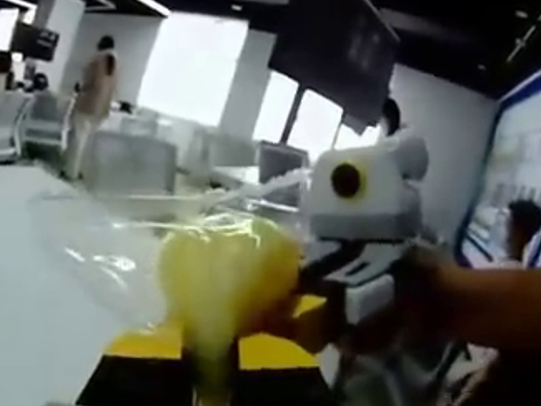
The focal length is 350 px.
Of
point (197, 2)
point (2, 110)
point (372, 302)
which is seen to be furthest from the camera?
point (197, 2)

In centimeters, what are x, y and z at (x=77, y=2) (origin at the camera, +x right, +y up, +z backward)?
(-292.1, 307.5, -419.1)

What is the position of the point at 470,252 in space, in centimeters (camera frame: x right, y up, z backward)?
(189.3, -51.1, -292.4)

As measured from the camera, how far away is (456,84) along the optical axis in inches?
139.23

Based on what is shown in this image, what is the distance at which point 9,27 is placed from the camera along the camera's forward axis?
3.90m

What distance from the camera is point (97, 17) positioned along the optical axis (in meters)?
4.70

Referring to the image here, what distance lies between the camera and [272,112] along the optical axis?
4336 millimetres

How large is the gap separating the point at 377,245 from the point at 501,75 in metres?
4.09

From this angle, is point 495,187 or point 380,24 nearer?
point 380,24

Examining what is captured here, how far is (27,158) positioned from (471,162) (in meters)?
4.46

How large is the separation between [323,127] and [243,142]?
97.1 centimetres

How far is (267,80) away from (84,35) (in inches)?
129.50

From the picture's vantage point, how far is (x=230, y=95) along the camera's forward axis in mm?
4450

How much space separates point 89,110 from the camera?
9.779 feet

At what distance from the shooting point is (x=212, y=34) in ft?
14.48

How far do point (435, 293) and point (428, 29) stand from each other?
343.8cm

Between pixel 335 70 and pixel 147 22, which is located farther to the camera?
pixel 147 22

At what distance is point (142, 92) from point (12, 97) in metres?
2.98

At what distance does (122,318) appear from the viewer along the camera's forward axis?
1.785 ft

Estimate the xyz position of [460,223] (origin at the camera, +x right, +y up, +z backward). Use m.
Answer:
(2.161, -0.295, -3.586)

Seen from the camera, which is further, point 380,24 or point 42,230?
point 380,24

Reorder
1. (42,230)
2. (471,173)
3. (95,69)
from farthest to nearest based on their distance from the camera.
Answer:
(471,173) → (95,69) → (42,230)

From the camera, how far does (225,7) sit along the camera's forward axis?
4.22m
